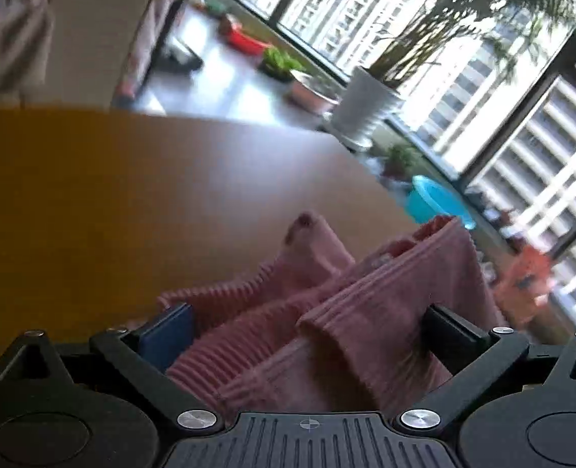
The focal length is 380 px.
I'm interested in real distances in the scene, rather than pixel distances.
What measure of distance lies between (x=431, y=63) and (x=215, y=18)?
6.371ft

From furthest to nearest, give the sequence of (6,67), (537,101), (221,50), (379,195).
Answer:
1. (221,50)
2. (537,101)
3. (6,67)
4. (379,195)

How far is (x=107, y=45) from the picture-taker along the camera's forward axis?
0.679m

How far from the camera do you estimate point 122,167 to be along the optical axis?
23.1cm

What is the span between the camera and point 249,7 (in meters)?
2.900

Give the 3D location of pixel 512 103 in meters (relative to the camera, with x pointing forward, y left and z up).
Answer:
(1.685, -1.188, 0.685)

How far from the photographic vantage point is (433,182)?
1.900 meters

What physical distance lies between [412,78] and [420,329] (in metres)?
2.147

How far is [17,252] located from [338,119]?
2.018 meters

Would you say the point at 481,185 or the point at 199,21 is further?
the point at 199,21

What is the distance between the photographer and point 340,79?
2380 millimetres

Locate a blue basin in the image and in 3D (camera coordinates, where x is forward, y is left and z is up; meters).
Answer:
(434, 199), at (1.862, -0.751, 0.176)

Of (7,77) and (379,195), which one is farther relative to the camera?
(7,77)

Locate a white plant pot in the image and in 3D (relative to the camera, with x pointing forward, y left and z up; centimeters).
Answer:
(369, 105), at (189.9, -42.6, 67.3)

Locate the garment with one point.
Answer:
(332, 324)

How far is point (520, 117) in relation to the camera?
167.7 cm

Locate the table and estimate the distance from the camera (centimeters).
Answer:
[103, 212], 19.8 centimeters

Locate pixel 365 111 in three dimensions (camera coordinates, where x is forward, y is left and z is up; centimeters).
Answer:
(192.5, -40.9, 65.0)

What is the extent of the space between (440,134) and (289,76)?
103.6 centimetres

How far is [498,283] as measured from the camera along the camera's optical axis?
1.691 m

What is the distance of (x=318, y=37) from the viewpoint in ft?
8.274
